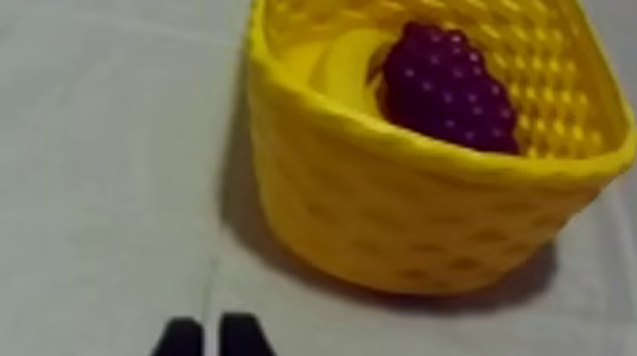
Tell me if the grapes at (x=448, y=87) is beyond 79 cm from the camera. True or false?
false
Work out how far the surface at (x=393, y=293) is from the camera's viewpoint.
34.9 cm
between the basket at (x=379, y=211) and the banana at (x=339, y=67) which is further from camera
the banana
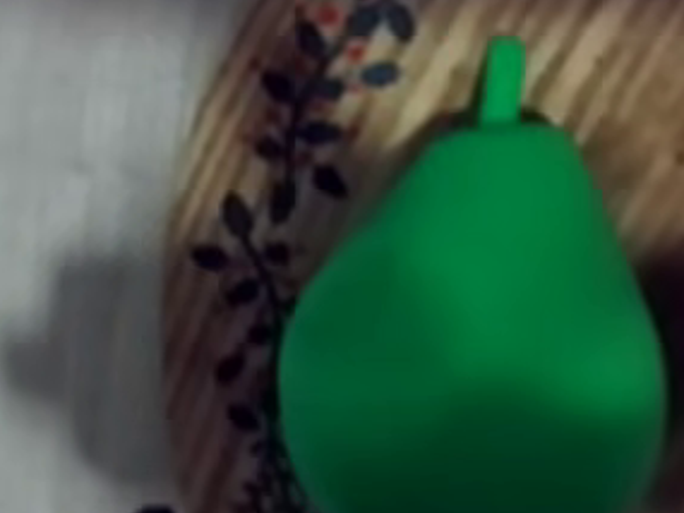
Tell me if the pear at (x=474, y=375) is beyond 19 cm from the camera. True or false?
false
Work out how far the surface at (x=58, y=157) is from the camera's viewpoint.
19.6 cm
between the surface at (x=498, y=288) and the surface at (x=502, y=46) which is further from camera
the surface at (x=502, y=46)
